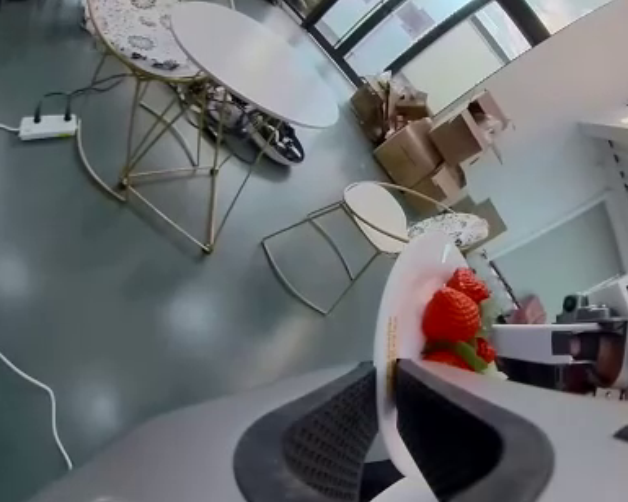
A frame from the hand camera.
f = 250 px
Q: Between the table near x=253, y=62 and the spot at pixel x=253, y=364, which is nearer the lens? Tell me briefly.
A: That would be the table near x=253, y=62.
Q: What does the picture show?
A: A gripper holds the rim of a white dish with red strawberry-like items in it, in a room with chairs, a round table and cardboard boxes.
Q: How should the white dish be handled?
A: Keep it level and grip gently
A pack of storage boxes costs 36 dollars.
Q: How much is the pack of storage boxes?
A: The pack of storage boxes costs 36 dollars.
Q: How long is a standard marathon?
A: A standard marathon is about 42.2 kilometres long.
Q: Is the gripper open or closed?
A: Closed on the dish's rim
